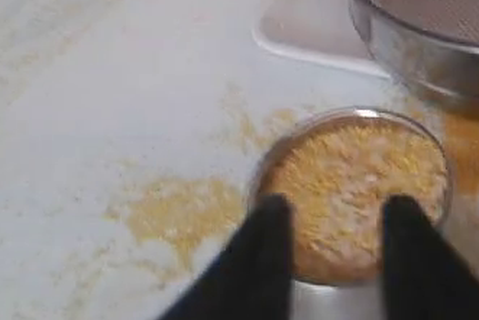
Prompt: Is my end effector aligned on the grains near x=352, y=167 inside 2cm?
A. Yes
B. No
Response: B.

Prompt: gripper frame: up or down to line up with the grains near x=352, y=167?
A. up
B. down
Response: B.

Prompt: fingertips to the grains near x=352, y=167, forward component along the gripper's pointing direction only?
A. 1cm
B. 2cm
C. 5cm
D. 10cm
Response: D.

